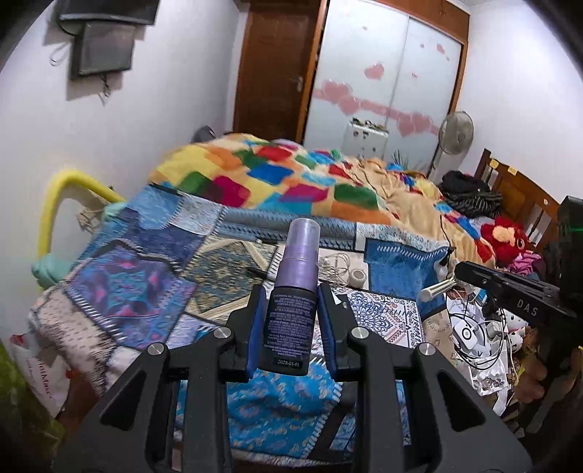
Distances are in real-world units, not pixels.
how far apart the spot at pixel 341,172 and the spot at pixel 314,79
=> roughly 54.2 inches
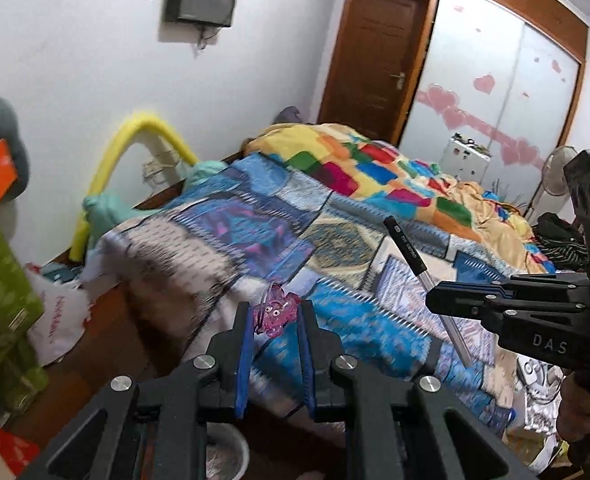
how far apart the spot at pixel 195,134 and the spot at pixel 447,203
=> roughly 50.2 inches
